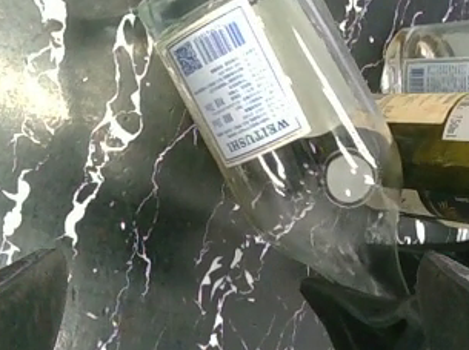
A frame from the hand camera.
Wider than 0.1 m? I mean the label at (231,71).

no

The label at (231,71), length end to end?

Measured end to end, the label at (231,71) is approximately 0.06 m.

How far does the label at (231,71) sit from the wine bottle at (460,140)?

The wine bottle at (460,140) and the label at (231,71) are 0.14 m apart.

